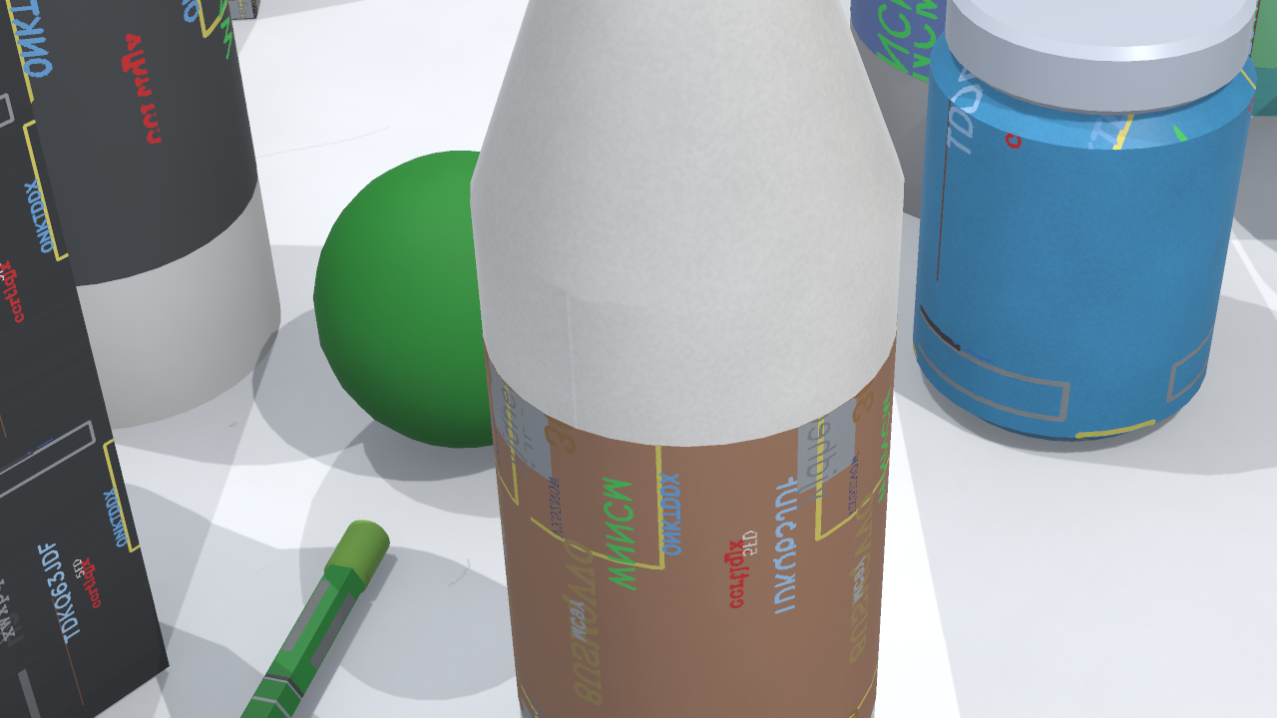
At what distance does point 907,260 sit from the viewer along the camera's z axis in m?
0.504

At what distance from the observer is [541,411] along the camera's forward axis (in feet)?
0.909

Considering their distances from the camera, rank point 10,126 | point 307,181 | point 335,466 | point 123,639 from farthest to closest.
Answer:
point 307,181 > point 335,466 > point 123,639 > point 10,126

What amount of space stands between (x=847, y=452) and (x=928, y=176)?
16.1cm

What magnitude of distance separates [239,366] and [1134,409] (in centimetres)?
20.3

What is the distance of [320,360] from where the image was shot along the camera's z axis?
1.571 feet

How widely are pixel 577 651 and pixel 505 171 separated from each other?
7.8 cm

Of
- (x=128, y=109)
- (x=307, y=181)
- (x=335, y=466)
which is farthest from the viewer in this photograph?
(x=307, y=181)

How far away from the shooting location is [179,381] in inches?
18.09

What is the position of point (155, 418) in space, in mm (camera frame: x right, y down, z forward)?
(-110, 14, 462)

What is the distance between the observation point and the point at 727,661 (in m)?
0.295

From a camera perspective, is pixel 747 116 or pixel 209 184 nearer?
pixel 747 116

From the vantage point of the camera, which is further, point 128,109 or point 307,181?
point 307,181

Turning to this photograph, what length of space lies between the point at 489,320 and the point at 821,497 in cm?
5.3

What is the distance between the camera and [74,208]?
425 millimetres

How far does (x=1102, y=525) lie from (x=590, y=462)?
18.2 centimetres

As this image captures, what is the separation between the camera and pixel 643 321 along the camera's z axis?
0.258 meters

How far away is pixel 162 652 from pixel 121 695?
0.011 metres

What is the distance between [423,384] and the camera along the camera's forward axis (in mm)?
415

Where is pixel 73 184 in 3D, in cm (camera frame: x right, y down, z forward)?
(-11.8, -3.6, 42.1)

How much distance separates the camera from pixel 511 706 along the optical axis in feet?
1.277

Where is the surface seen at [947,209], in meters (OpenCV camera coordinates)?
(0.065, -0.031, 0.425)

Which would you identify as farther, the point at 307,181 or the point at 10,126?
the point at 307,181
